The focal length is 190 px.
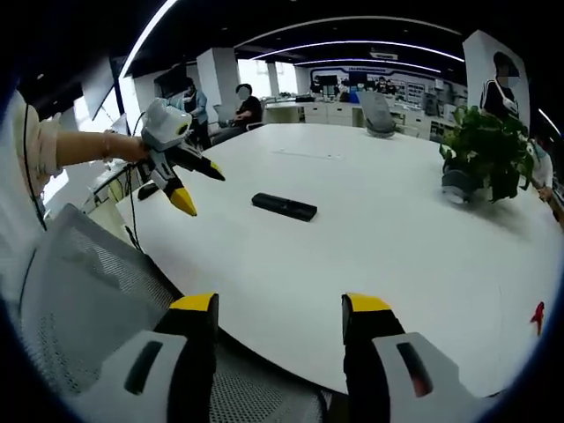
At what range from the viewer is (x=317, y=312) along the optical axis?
0.692ft

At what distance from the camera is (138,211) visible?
1.626 ft

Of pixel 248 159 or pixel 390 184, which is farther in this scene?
pixel 248 159

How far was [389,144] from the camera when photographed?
713 millimetres

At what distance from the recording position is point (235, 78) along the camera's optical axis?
3.468 m

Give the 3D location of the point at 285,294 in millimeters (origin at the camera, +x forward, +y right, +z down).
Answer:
(239, 7, 116)

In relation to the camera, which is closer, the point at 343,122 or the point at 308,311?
the point at 308,311

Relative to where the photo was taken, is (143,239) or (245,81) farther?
(245,81)

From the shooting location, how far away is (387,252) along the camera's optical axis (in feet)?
0.878

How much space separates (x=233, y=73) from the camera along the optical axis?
3.358 metres

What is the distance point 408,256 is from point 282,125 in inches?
47.46

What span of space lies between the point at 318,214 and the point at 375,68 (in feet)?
18.725

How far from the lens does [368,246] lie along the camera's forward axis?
0.936ft

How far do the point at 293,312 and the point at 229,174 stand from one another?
0.496 m

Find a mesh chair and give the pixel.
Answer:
(79, 291)

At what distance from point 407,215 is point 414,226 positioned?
37mm

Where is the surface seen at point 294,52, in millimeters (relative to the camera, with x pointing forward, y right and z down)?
(4221, 447, -4998)

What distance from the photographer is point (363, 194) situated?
1.352 feet
